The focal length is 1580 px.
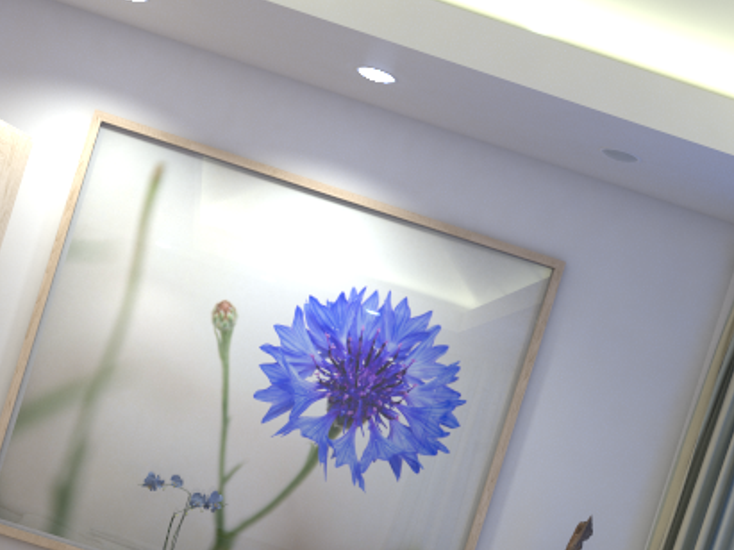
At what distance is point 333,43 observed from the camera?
16.1 feet

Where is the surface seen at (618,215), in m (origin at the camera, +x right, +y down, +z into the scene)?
(0.86, -0.20, 5.60)

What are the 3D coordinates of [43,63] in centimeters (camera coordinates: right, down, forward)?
(-109, -71, 543)

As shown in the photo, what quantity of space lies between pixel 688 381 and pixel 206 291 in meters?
1.70

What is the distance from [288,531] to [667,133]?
71.0 inches

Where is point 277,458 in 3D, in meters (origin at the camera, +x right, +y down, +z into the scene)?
(-0.30, 0.62, 5.38)

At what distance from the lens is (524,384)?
548 centimetres

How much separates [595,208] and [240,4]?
1.51 m

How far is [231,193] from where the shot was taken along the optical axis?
17.9 ft

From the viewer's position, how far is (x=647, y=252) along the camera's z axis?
560 centimetres

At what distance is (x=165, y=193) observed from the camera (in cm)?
542

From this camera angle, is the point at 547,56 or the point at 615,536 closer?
the point at 547,56

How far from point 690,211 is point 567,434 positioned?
34.5 inches

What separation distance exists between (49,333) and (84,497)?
570 mm

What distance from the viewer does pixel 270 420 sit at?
5.39 meters

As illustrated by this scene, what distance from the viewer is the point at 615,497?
550 centimetres

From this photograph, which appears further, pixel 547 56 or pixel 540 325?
pixel 540 325

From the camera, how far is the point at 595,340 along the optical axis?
5.55m

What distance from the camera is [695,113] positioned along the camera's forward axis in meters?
4.79

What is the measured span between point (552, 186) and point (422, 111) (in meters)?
0.54
